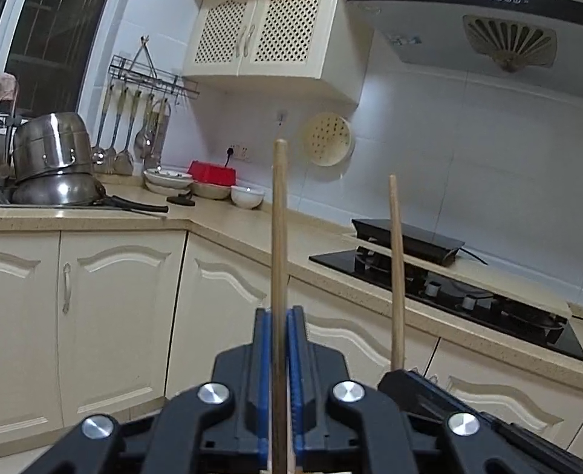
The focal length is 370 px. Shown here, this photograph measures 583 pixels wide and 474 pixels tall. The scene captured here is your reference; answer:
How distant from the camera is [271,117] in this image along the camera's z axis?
1.66 m

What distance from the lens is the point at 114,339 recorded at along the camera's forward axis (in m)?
1.03

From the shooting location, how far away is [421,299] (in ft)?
2.68

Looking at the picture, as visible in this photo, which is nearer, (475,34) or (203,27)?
(475,34)

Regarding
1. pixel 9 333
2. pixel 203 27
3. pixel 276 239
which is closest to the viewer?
pixel 276 239

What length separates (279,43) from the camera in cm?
124.9

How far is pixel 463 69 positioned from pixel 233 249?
1042mm

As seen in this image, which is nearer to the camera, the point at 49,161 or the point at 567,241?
the point at 49,161

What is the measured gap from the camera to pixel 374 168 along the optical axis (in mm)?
1399

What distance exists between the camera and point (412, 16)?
88.3 cm

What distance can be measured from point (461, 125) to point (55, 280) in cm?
138.0

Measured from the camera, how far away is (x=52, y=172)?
92.1 centimetres

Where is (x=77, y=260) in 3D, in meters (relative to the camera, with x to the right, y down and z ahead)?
(-0.558, 0.065, 0.861)

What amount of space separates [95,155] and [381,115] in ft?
3.81

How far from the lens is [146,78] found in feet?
4.64

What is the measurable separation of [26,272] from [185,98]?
1171mm

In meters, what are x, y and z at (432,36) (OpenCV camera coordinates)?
(0.462, -0.642, 1.017)

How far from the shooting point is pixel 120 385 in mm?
1095

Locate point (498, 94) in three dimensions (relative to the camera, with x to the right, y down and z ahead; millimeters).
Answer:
(748, -502, 1115)

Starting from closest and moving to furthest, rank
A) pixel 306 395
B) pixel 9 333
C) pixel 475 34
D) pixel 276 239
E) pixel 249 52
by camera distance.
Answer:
pixel 306 395
pixel 276 239
pixel 9 333
pixel 475 34
pixel 249 52

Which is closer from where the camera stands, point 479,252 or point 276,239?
point 276,239

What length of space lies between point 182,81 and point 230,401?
175.5cm

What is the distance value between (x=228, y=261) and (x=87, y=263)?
40.1 centimetres
